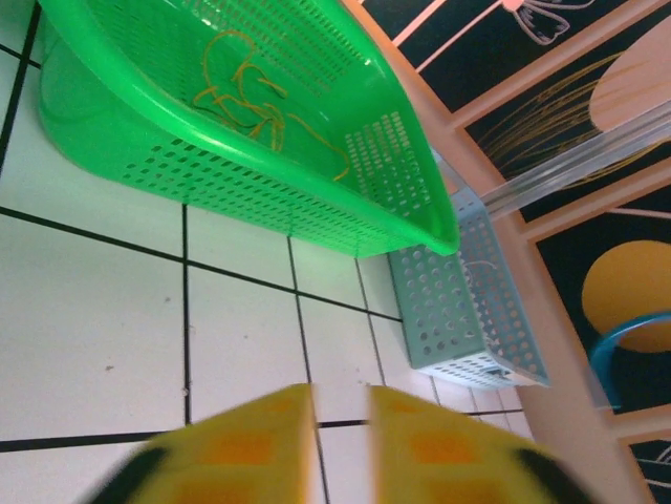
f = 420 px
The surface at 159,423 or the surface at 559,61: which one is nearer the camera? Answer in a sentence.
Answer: The surface at 159,423 and the surface at 559,61 differ in depth, and the closer of them is the surface at 159,423.
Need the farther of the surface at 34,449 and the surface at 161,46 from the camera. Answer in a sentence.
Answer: Between the surface at 34,449 and the surface at 161,46, the object deeper in the scene is the surface at 161,46.
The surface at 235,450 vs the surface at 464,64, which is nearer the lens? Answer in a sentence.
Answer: Of the surface at 235,450 and the surface at 464,64, nearest the camera position is the surface at 235,450.
